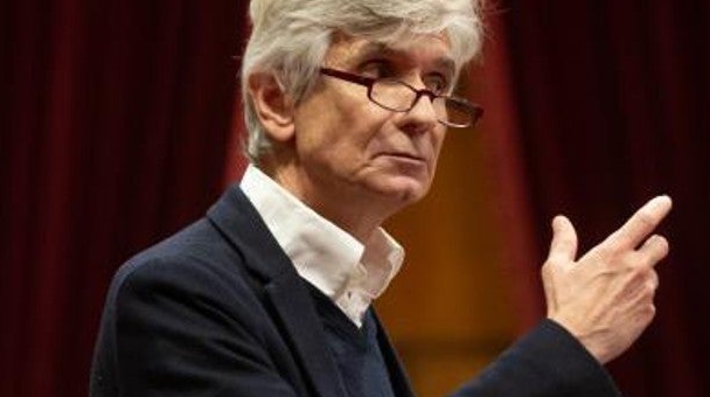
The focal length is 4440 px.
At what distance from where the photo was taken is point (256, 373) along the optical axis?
3916 mm

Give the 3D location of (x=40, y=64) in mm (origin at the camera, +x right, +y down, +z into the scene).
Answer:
(-831, -353, 11730)

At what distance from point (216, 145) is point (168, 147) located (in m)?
0.13

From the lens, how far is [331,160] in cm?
434

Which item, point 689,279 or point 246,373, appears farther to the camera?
point 689,279

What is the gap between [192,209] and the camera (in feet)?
37.8

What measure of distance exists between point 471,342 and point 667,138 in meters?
0.98

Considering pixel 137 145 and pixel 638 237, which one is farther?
pixel 137 145

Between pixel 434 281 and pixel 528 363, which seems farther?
pixel 434 281

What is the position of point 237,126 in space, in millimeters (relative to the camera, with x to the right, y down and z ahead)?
(-309, -189, 11673)

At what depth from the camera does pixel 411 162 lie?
4343 millimetres

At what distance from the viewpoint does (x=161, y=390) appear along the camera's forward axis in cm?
390

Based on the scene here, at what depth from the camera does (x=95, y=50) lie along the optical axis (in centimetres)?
1173

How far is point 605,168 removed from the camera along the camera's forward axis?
11.5 m

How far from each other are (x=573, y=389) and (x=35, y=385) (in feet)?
25.1

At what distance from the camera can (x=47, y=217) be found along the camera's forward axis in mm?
11599

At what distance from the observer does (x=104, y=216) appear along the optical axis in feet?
37.9

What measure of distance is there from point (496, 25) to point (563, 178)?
44 centimetres

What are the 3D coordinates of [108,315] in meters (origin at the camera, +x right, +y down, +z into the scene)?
(-0.23, 0.11, 4.09)

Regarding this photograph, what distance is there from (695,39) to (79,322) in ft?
5.80

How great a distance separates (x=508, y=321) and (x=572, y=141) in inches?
28.6
